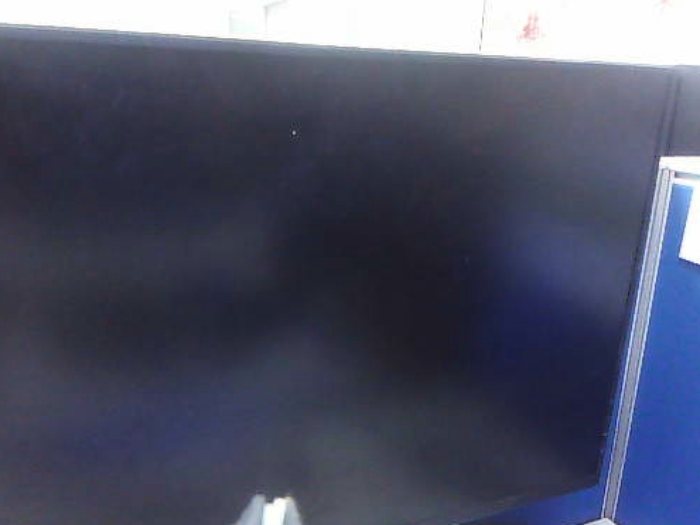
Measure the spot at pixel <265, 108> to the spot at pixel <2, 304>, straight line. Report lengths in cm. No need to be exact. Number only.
18
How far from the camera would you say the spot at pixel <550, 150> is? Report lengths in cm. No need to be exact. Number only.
47
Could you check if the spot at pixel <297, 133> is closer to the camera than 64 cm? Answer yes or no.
Yes.
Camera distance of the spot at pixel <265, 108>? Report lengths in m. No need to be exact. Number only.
0.37
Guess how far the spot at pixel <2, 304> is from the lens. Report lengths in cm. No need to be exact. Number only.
34
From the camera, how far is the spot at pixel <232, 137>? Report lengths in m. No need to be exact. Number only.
0.37
